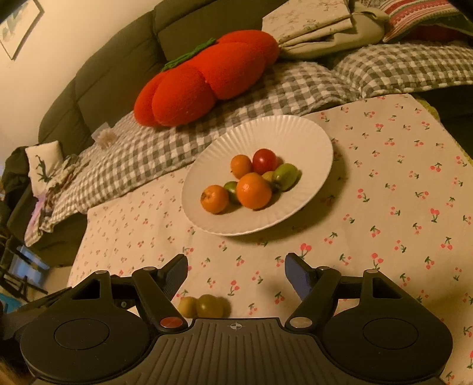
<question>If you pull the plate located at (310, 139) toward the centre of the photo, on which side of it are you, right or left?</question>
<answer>left</answer>
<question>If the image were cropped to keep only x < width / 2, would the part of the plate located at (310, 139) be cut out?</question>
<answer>yes</answer>
